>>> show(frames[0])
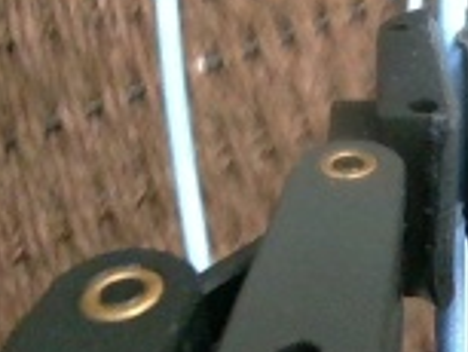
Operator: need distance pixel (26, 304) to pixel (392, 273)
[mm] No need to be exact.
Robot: 136 millimetres
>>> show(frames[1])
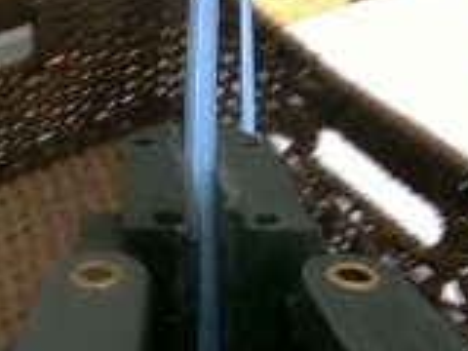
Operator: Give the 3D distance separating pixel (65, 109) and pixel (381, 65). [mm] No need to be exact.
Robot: 254 millimetres
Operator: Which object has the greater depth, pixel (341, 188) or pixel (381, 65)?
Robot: pixel (381, 65)
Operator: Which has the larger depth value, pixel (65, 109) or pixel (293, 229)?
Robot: pixel (65, 109)
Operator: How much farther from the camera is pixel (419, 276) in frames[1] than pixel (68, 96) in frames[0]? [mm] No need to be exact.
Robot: 101 millimetres
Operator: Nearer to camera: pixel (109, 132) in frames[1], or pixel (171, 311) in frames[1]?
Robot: pixel (171, 311) in frames[1]
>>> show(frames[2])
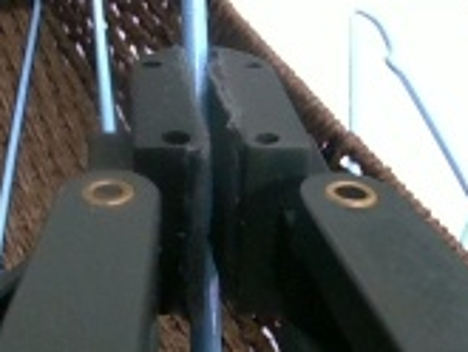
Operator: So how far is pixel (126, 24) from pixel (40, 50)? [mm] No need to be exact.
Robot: 70 millimetres
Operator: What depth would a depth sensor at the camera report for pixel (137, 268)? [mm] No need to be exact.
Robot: 66 millimetres
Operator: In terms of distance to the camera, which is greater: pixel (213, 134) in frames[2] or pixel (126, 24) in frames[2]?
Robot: pixel (126, 24) in frames[2]
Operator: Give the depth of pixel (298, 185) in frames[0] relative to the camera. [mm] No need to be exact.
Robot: 77 millimetres
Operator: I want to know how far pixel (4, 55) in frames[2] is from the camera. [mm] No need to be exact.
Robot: 344 millimetres
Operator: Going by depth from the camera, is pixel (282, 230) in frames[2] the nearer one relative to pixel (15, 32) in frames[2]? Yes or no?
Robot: yes
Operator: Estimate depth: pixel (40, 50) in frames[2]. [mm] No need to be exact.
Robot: 362 millimetres
